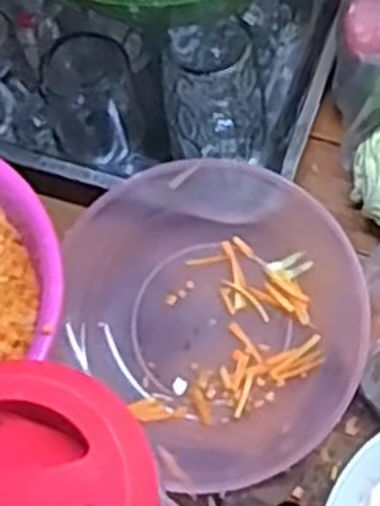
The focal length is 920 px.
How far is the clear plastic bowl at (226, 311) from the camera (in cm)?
63.2
